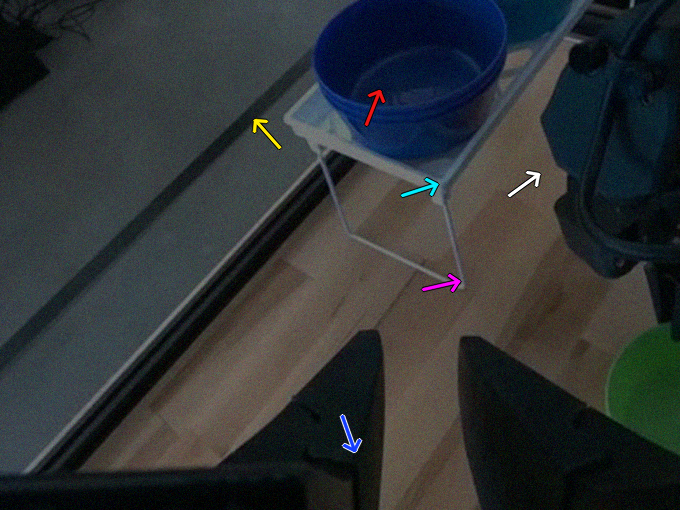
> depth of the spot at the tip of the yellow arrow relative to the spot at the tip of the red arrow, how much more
roughly 1.587 metres
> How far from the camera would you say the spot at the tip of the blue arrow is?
roughly 0.064 metres
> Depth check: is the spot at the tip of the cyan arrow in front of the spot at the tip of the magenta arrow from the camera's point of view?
yep
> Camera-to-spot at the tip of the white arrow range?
roughly 0.511 metres
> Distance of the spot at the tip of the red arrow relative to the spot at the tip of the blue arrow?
roughly 0.355 metres
